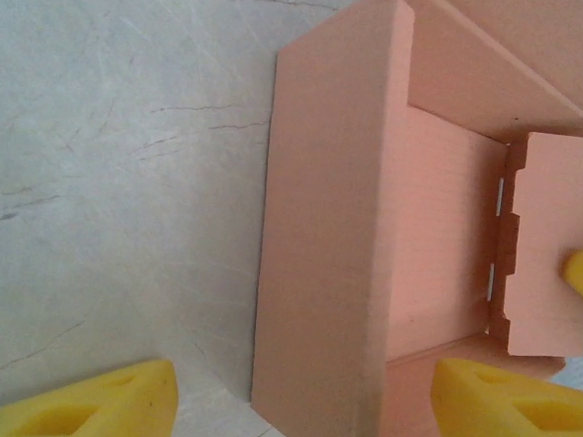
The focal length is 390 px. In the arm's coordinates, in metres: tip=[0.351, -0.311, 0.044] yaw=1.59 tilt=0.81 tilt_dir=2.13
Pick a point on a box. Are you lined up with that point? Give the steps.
Box: pixel (407, 261)
Where the gripper would land if lowered vertically: (304, 379)
Gap right in the image ≈ 0.069 m
Gap up in the image ≈ 0.019 m
Image right, in the arm's axes = (cos(yaw), sin(yaw)) = (cos(1.59), sin(1.59)) = (-0.019, 1.000)
Image up, in the arm's axes = (-sin(yaw), cos(yaw)) = (-1.000, -0.019)
Move = gap right * image right + gap up * image up = 0.069 * (-0.019, 1.000) + 0.019 * (-1.000, -0.019) = (-0.020, 0.069) m
Target = tip + move = (0.351, -0.311) + (-0.020, 0.069) = (0.331, -0.242) m
Length of the move = sqrt((-0.020)^2 + 0.069^2) = 0.072 m
Lined up (within 0.02 m)? 0.072 >= 0.02, so no
